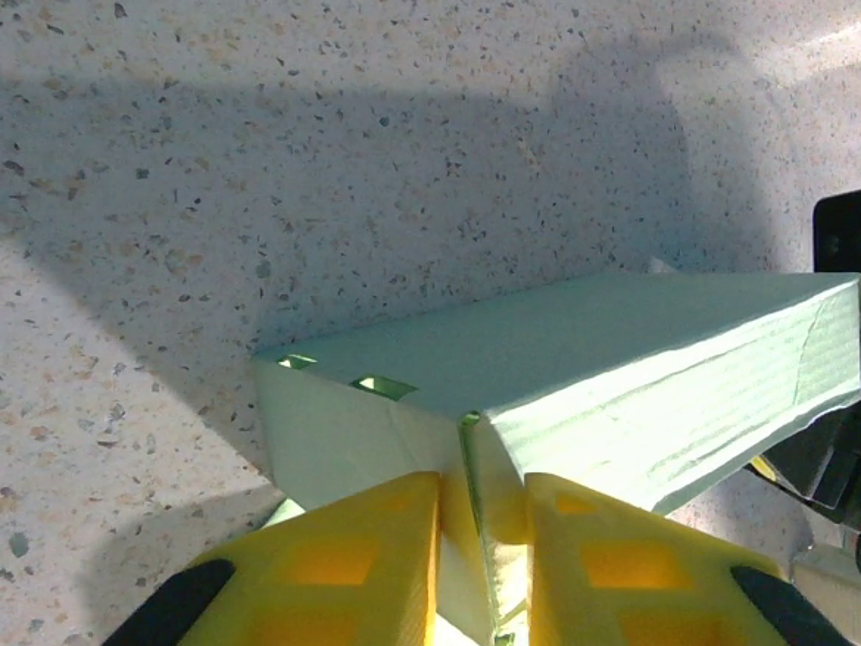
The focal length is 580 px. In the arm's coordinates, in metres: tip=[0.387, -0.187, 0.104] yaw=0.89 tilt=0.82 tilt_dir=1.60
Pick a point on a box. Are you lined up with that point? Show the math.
Box: at (589, 355)
Where the gripper would land if lowered vertically: (478, 505)
Gap right in the image ~ 0.031 m
Gap up in the image ~ 0.022 m
Image right, in the arm's axes = (cos(yaw), sin(yaw)) = (cos(0.89), sin(0.89)) = (0.629, 0.777)
Image up, in the arm's axes = (-sin(yaw), cos(yaw)) = (-0.777, 0.629)
Move = gap right * image right + gap up * image up = 0.031 * (0.629, 0.777) + 0.022 * (-0.777, 0.629) = (0.002, 0.038) m
Goal = tip + move = (0.387, -0.187) + (0.002, 0.038) = (0.389, -0.149) m
Length of the move = sqrt(0.002**2 + 0.038**2) = 0.038 m
Lined up (within 0.02 m)? 0.038 >= 0.02, so no
